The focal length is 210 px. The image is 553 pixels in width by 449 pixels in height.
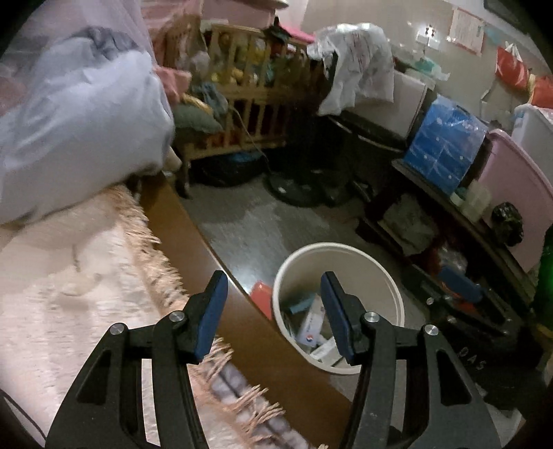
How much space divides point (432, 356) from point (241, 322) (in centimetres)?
19.0

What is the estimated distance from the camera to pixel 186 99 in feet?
1.18

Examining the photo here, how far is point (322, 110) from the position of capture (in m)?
0.83

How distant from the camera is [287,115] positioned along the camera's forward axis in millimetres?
1057

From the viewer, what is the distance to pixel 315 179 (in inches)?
50.37

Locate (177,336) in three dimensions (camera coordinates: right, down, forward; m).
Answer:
(-0.037, 0.043, 0.068)

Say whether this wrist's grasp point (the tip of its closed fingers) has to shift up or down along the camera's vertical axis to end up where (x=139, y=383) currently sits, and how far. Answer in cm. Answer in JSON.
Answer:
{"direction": "down", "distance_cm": 2.7}

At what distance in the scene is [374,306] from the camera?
1.388 feet

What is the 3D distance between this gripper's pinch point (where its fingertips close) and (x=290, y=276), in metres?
0.29

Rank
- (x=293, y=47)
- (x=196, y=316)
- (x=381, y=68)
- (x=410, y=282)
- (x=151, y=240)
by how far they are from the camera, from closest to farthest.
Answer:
(x=196, y=316)
(x=410, y=282)
(x=151, y=240)
(x=381, y=68)
(x=293, y=47)

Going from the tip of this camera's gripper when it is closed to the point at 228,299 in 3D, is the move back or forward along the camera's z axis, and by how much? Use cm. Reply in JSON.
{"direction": "forward", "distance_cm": 9.4}

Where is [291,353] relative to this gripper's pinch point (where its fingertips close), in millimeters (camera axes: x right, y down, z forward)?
(18, 97, 60)

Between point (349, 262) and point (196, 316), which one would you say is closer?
point (196, 316)

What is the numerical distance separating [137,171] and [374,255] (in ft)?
3.37

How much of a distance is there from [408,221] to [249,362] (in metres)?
0.94

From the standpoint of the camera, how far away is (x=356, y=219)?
1159mm

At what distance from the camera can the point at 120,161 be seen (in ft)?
0.76

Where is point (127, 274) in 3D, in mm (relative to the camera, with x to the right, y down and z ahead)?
(-168, 56, 198)

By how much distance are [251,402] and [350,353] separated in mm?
124

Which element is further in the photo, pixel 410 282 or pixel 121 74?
pixel 121 74

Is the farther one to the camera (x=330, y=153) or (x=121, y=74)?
(x=330, y=153)

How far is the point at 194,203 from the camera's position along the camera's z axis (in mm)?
981

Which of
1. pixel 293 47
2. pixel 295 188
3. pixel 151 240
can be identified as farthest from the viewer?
pixel 295 188

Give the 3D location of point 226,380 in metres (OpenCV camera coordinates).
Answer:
(-0.039, 0.128, 0.139)

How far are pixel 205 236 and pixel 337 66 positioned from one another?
90.0cm

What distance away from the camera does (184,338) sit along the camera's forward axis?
2.66 inches

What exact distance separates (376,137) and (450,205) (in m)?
0.45
